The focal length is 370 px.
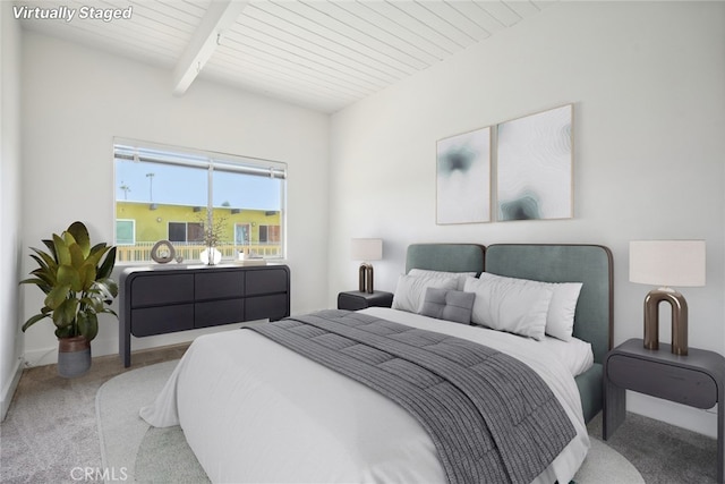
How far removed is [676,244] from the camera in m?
1.98

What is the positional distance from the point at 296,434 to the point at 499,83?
3.18 metres

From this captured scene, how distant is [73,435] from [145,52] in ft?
11.0

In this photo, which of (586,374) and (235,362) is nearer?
(235,362)

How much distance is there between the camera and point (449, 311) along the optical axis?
280 centimetres

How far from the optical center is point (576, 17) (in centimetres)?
274

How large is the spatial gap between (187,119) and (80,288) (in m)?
2.10

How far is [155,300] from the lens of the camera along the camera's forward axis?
3.47 meters

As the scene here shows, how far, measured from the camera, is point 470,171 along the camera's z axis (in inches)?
136

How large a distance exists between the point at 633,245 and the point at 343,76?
3.21 m

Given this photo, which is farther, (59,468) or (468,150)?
(468,150)

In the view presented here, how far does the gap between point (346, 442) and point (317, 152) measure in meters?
4.52

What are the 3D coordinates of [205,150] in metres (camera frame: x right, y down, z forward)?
(-1.81, -1.06, 4.26)

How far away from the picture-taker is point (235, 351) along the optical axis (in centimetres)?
200

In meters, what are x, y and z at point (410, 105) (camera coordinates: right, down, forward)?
(0.53, -1.50, 4.08)

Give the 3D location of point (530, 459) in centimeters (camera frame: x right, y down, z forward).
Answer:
(67, 86, 146)

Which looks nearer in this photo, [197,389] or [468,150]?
[197,389]

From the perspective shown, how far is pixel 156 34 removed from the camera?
3.28m

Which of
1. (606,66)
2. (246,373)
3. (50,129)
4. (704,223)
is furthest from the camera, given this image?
(50,129)

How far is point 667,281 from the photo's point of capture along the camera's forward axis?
2.00 m

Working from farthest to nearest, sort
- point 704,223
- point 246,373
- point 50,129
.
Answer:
point 50,129, point 704,223, point 246,373

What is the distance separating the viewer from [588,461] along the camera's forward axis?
1972mm

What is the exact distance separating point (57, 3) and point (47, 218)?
178 centimetres
